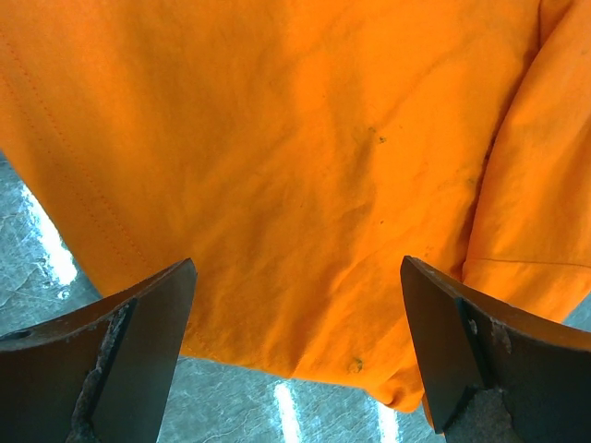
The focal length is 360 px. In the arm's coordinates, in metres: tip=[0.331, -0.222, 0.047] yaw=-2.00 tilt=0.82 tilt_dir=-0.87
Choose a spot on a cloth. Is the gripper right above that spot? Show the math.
Cloth: at (290, 145)
Where the gripper would land: (269, 251)
Gap right in the image ≈ 0.012 m
Gap up in the image ≈ 0.052 m
Image right, in the arm's axes = (cos(yaw), sin(yaw)) = (cos(-2.00), sin(-2.00)) = (-0.416, -0.909)
Image up, in the arm's axes = (-sin(yaw), cos(yaw)) = (0.909, -0.416)
Move = gap right × image right + gap up × image up = 0.012 × (-0.416, -0.909) + 0.052 × (0.909, -0.416) = (0.042, -0.033) m
Target = tip + move = (0.331, -0.222) + (0.042, -0.033) = (0.373, -0.255) m
Length of the move = √(0.042² + (-0.033)²) = 0.053 m
Lined up (within 0.02 m)? 0.053 ≥ 0.02, so no
